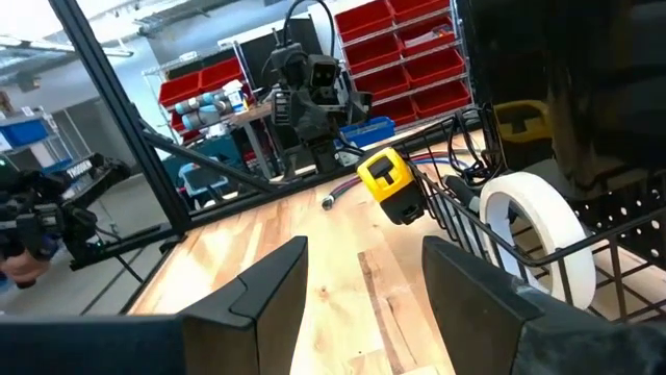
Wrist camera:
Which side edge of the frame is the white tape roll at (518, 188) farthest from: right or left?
Left.
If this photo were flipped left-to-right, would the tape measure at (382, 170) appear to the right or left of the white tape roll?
Right.
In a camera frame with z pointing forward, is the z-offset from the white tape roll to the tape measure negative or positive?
Positive.
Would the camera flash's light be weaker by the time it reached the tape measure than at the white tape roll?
Yes.
